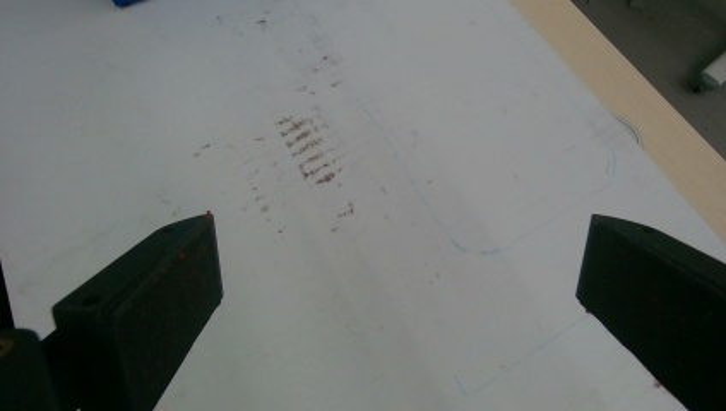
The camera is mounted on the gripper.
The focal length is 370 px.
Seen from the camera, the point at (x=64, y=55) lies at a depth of 13.2 inches.
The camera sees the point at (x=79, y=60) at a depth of 13.2 inches.
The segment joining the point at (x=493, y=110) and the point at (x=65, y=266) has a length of 14.5 inches.
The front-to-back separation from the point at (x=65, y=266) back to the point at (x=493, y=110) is 2.8 inches.
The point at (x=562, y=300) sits 11.1 inches from the camera.
